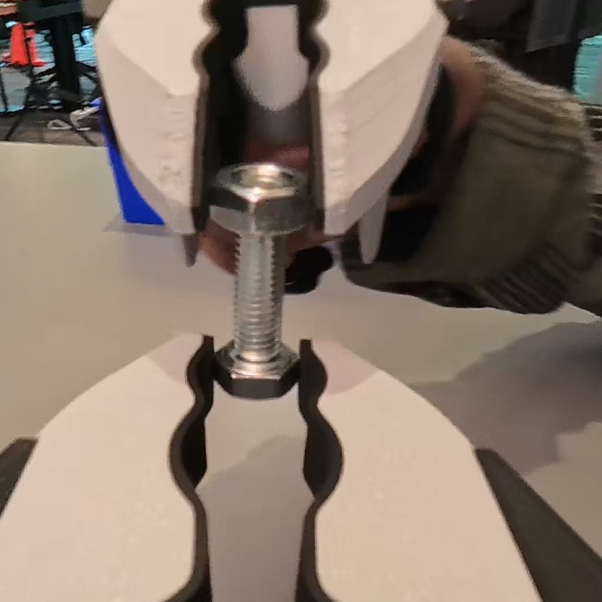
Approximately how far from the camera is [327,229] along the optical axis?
0.105 metres

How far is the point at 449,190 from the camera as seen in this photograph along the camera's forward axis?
237 millimetres

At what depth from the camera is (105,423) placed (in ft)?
0.306

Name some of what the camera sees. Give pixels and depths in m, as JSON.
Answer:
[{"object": "silver bolt", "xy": [256, 290], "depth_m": 0.115}, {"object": "silver nut", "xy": [259, 198], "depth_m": 0.104}]

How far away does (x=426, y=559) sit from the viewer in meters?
0.073

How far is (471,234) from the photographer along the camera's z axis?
24.6cm

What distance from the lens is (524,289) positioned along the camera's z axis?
279 mm

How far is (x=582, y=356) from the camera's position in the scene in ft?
1.286
